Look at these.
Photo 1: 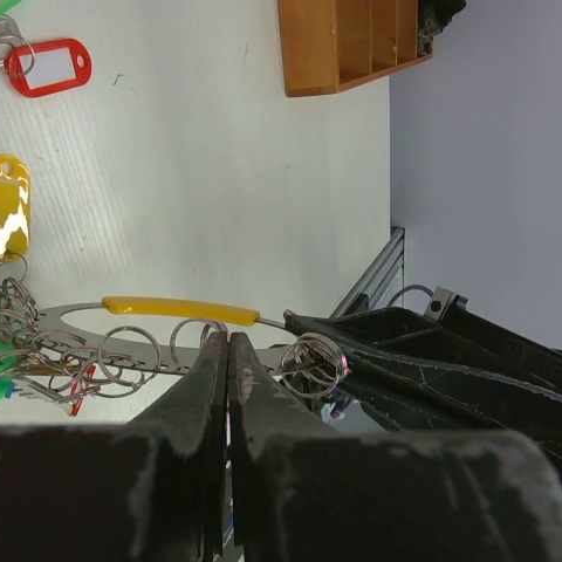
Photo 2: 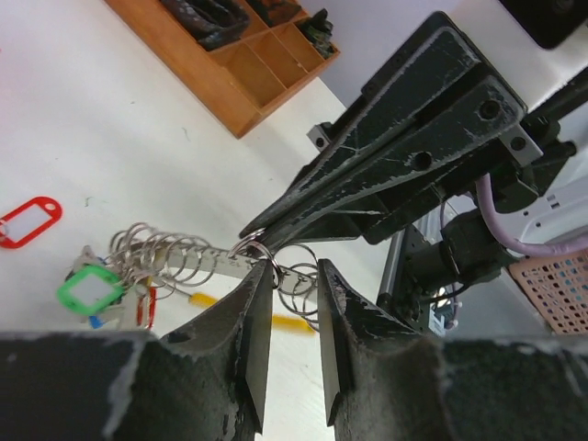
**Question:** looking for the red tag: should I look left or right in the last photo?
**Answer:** left

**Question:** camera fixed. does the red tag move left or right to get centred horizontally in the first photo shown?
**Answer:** right

